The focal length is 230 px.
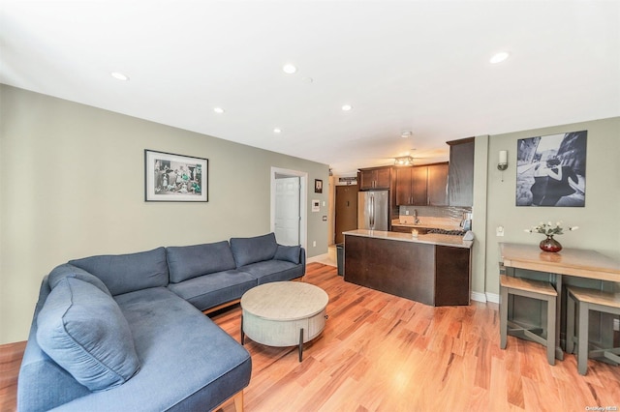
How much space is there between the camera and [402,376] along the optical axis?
180 centimetres

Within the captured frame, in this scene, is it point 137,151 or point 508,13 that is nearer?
point 508,13

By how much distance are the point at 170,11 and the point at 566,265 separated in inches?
129

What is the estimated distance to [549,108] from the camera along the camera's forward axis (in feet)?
7.53

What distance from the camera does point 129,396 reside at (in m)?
1.09

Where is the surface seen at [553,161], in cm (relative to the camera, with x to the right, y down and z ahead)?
(296, -54, 278)

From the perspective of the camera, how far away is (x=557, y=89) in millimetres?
1914

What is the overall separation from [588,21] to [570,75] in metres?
0.68

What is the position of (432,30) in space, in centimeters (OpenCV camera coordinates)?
(69, -99, 129)

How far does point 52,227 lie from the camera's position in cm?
217

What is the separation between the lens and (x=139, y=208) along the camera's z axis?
8.89 ft

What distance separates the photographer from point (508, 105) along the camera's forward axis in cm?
224

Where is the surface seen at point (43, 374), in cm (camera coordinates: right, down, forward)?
(-121, 77, 104)

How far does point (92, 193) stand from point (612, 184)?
220 inches

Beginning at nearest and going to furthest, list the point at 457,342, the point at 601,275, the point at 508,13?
the point at 508,13
the point at 601,275
the point at 457,342

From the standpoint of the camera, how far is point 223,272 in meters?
3.03

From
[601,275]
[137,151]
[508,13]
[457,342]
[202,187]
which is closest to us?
[508,13]

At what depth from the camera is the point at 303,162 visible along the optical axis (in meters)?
4.87

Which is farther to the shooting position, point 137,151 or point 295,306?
point 137,151

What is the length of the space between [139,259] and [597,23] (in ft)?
12.9

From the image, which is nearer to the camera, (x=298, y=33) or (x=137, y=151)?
(x=298, y=33)

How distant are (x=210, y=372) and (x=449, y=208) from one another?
17.8 ft

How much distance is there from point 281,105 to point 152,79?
109cm
